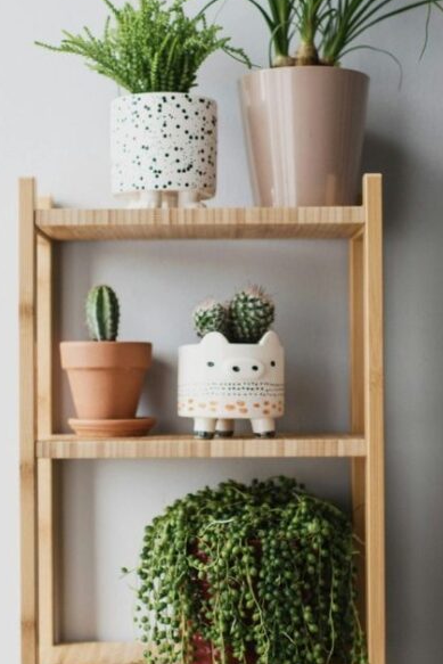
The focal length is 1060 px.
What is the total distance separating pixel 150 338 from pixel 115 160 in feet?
1.05

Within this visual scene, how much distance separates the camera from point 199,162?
1542mm

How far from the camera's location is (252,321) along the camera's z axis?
157 centimetres

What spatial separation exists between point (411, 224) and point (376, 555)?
571mm

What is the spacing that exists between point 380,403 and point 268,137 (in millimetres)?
425

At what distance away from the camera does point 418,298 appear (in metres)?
1.76

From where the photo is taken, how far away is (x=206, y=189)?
155 cm

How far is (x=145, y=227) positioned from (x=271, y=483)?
1.45 feet

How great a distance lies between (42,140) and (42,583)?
0.72m

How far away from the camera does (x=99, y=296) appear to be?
5.20ft

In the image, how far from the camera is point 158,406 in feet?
5.70

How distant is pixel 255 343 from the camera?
1561mm

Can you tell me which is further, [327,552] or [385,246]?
[385,246]

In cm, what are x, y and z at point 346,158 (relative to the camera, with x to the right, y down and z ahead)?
(18, -25, 158)

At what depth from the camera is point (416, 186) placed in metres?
1.78

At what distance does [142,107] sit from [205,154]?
0.36ft

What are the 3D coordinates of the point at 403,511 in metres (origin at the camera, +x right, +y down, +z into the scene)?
(0.30, 0.30, 1.74)

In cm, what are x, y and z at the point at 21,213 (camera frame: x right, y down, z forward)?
(-28, -16, 148)

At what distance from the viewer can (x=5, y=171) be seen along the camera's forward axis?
1757 mm

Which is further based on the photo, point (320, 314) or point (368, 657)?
point (320, 314)
